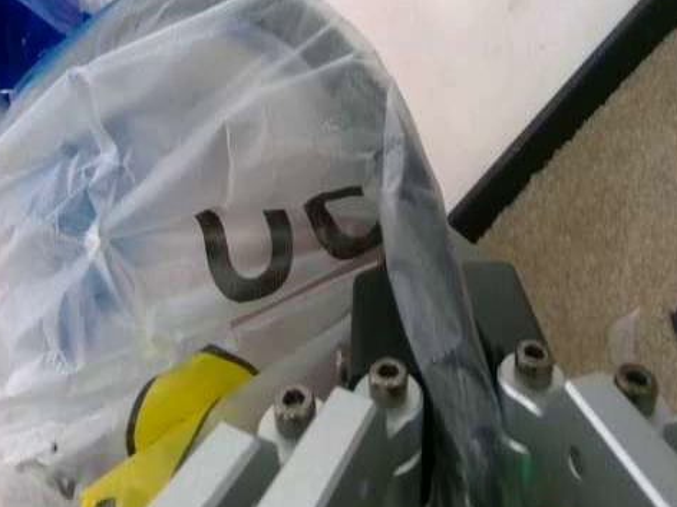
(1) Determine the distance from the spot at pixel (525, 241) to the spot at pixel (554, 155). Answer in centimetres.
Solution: 8.5 cm
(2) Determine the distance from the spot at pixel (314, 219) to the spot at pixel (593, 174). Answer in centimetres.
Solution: 44.1 cm
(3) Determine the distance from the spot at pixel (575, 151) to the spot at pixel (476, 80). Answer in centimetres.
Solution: 14.1 cm
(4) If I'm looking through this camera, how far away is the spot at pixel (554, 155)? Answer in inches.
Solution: 20.1 in
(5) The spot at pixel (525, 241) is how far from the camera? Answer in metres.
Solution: 0.497 m
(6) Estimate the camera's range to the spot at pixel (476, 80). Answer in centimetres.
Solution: 45.3 cm
